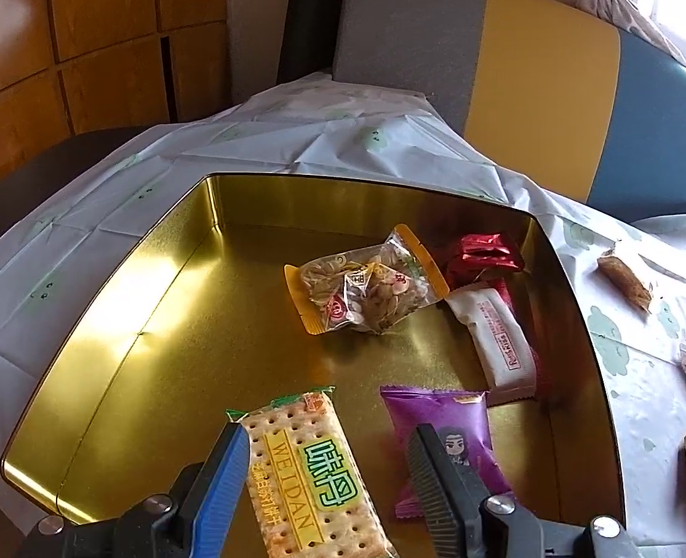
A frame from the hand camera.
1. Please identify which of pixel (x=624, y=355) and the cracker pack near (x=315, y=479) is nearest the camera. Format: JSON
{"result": "cracker pack near (x=315, y=479)"}
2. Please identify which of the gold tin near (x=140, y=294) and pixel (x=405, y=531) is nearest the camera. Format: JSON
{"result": "pixel (x=405, y=531)"}
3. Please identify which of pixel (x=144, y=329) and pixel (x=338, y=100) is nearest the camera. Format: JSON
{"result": "pixel (x=144, y=329)"}
